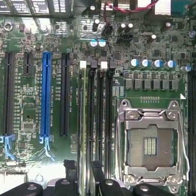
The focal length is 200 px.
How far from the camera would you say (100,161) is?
220 mm

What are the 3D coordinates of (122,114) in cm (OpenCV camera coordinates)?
(2.7, 1.8, 22.6)

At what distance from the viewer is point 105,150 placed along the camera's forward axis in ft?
0.730

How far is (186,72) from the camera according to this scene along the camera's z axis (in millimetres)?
237

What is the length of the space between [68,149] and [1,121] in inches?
3.17

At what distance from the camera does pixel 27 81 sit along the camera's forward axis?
213mm

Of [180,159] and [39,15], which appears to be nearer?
[39,15]

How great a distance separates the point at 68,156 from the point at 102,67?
0.342 ft

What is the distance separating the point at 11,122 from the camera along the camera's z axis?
0.681 ft

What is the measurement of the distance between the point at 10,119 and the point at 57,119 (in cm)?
5.2

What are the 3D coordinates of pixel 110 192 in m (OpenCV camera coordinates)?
(0.006, 0.048, 0.102)

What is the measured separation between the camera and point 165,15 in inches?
8.26

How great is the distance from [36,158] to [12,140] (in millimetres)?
33

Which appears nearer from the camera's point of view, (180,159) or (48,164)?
(48,164)

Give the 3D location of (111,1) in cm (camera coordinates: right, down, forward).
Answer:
(1.4, -10.5, 21.3)

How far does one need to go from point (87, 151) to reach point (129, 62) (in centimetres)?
11.0

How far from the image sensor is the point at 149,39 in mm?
228

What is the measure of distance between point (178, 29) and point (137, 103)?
9.9 cm

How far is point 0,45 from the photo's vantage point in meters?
0.209

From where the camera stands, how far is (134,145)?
0.743 ft
